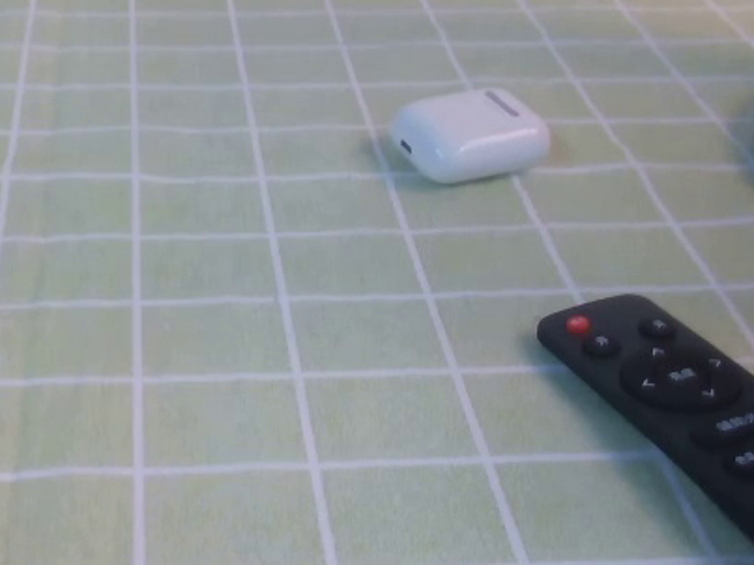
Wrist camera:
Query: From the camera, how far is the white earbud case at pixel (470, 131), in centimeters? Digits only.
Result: 41.8
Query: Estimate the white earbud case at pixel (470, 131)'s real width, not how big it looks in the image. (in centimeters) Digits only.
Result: 5.3
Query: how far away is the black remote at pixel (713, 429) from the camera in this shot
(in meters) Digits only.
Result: 0.298
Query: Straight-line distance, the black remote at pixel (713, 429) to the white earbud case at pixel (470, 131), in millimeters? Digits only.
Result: 166
